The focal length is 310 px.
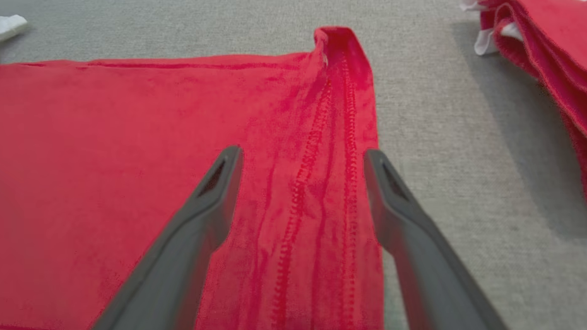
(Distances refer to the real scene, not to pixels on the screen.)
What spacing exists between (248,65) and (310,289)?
13.2 cm

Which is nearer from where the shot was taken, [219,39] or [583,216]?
[583,216]

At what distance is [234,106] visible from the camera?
0.174m

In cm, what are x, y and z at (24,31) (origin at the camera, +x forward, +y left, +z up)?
(25.8, 23.1, 11.4)

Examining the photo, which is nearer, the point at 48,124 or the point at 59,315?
the point at 59,315

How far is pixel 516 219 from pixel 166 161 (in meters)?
0.164

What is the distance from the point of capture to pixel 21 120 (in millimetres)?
186

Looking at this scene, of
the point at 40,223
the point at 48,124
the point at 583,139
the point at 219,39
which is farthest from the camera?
the point at 219,39

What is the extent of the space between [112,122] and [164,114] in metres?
0.030

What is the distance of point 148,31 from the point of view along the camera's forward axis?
0.229 metres

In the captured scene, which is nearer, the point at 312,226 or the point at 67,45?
the point at 312,226

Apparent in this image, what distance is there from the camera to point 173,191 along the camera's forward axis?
0.497 feet

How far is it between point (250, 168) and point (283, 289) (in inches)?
2.22

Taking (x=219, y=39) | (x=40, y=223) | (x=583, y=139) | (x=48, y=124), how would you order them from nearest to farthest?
(x=583, y=139)
(x=40, y=223)
(x=48, y=124)
(x=219, y=39)

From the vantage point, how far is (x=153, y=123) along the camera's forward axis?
17.4 cm

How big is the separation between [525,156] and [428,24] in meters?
0.109

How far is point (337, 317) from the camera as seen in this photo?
11.7 centimetres

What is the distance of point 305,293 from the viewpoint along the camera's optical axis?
4.82 inches

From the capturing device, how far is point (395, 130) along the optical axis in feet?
0.511

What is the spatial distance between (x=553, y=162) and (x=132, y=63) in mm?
245

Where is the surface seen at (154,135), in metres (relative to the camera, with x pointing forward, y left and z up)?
(0.170, 0.075, 0.016)

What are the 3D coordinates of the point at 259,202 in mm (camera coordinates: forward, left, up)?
(142, 15, -17)

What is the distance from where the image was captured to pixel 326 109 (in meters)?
0.161
